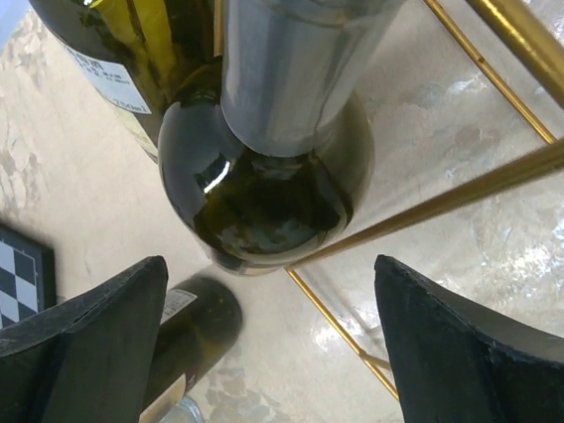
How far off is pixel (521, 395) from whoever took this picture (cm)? 6.6 cm.
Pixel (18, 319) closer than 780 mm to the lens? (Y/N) Y
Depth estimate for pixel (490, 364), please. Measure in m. Looks like 0.075 m.
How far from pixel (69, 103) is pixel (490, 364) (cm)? roughly 42.5 cm
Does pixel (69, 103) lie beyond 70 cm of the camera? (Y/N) N
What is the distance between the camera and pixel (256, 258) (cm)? Maybe 14.5 cm.
